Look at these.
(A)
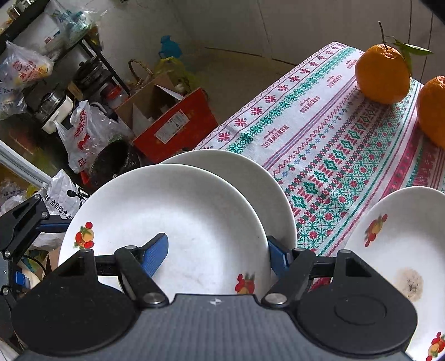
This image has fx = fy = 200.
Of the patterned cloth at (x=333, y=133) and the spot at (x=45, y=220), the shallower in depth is the spot at (x=45, y=220).
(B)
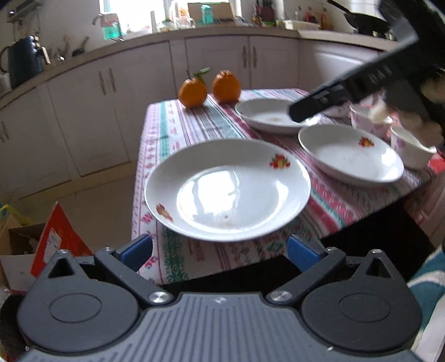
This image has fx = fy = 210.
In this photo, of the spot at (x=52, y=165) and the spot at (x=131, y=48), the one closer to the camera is the spot at (x=131, y=48).
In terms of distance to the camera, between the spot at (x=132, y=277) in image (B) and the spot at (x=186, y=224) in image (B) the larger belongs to the spot at (x=186, y=224) in image (B).
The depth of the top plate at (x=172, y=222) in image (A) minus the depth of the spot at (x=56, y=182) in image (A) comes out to -40.6 cm.
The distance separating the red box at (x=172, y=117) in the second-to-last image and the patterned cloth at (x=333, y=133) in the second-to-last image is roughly 58.4 cm.
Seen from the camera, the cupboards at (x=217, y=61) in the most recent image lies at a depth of 103.5 cm.
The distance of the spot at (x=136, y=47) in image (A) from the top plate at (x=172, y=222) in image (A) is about 158.8 cm.
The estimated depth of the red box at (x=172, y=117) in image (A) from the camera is 67.4 cm.
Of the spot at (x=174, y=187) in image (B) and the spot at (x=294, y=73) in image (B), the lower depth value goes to the spot at (x=174, y=187) in image (B).
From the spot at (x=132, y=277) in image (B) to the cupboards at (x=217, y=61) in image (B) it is 122.7 cm.
